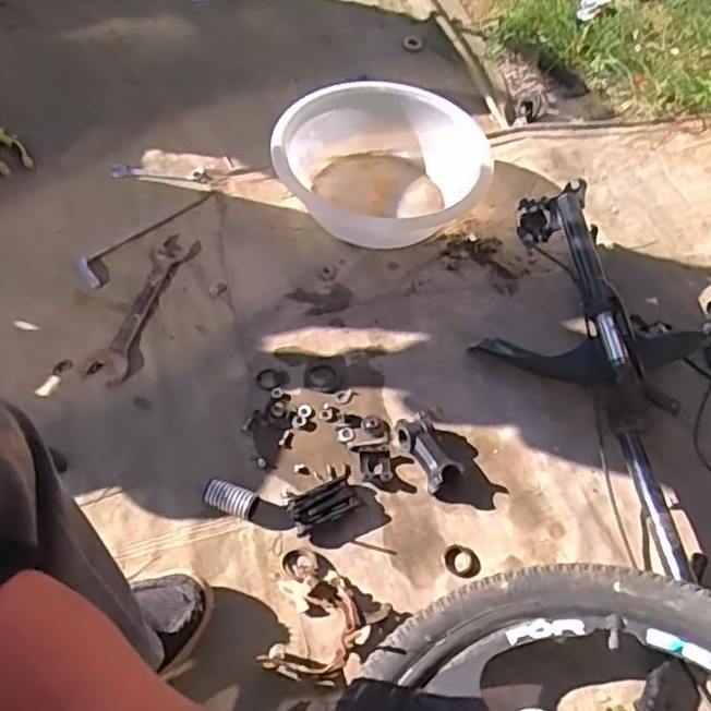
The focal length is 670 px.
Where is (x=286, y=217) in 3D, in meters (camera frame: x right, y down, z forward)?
(-0.108, -0.215, 1.042)

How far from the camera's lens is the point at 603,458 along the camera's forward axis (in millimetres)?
850

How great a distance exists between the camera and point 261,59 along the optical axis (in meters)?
1.250

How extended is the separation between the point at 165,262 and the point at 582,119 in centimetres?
79.4

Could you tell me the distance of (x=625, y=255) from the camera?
41.58 inches

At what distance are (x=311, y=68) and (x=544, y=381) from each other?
2.513 ft

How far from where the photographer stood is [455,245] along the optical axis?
3.455 ft

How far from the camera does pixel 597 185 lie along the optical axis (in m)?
1.142

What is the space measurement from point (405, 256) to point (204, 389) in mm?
372

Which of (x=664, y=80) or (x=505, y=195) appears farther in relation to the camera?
(x=664, y=80)

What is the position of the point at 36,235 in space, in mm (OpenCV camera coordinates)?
(-489, -185, 1025)

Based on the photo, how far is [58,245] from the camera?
0.998 meters

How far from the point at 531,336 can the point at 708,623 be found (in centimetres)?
44.0

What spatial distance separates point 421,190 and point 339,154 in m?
0.155

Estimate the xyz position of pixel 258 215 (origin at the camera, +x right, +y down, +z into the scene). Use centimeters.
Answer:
(-15.1, -21.9, 104.8)

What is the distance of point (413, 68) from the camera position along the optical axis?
4.210 feet

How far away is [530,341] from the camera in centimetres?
96.7

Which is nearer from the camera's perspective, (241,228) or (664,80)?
(241,228)

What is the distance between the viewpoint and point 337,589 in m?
0.728

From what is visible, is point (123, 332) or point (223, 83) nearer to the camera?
point (123, 332)

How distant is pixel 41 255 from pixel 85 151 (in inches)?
9.78

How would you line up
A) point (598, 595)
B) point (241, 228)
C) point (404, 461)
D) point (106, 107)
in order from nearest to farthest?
point (598, 595) < point (404, 461) < point (241, 228) < point (106, 107)

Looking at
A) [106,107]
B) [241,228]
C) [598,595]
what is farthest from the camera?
[106,107]
